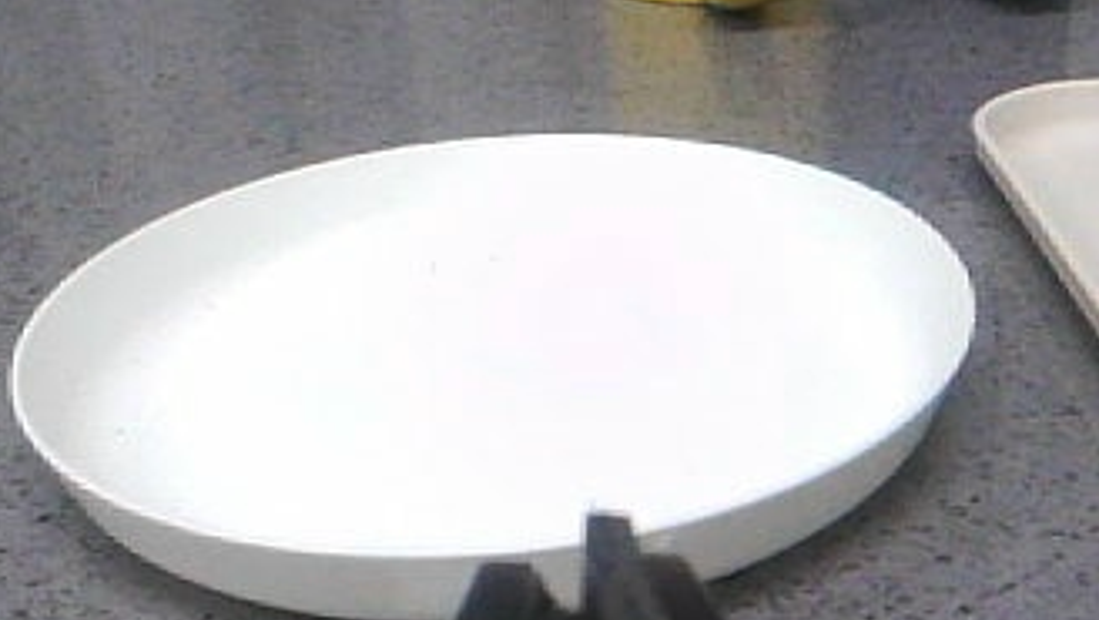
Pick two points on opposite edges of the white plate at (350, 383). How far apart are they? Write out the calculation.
Real span ≈ 17.2 cm
Edges: (33, 444), (970, 297)
Apparent span = √((970 - 33)² + (444 - 297)²) = 948 px
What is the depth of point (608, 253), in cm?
38.5
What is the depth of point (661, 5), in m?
0.60
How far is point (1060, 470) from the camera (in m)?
0.29
